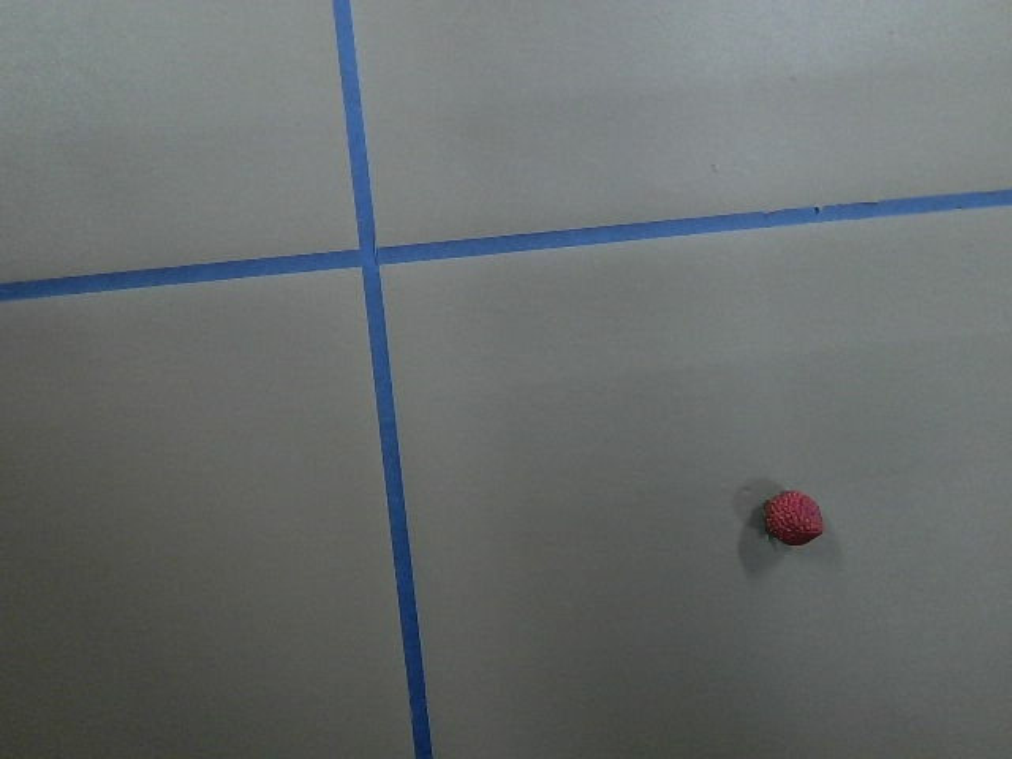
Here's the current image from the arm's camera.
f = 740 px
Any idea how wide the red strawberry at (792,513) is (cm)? 2.9 centimetres
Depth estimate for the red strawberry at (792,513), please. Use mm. 412 millimetres
